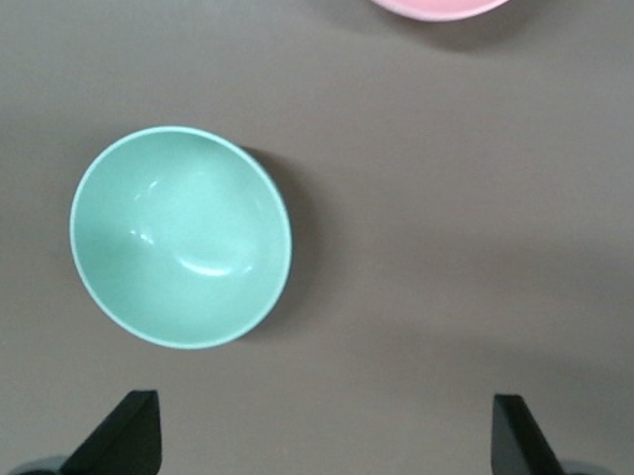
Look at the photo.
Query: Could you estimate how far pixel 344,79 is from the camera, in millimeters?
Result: Around 353 mm.
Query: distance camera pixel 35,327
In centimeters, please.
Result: That's 43.5 cm.
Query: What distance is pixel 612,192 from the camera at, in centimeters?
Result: 33.8 cm or so.
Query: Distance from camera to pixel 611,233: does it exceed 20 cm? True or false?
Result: true
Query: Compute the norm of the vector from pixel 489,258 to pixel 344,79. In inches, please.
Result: I'd say 5.8 in.
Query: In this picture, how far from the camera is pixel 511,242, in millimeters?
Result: Estimated at 357 mm.
